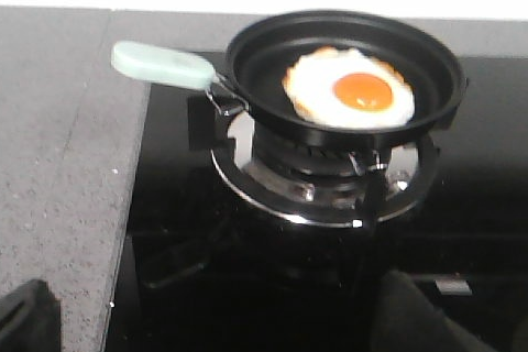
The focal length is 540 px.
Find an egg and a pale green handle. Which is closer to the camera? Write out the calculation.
Egg: pixel (347, 89), depth ≈ 37.3 cm
Pale green handle: pixel (141, 62), depth ≈ 31.7 cm
Depths: 31.7 < 37.3
Closer: pale green handle
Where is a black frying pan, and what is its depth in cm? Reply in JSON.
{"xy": [271, 45], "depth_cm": 43.0}
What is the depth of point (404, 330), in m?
0.101
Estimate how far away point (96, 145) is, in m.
0.447
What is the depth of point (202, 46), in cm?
58.0
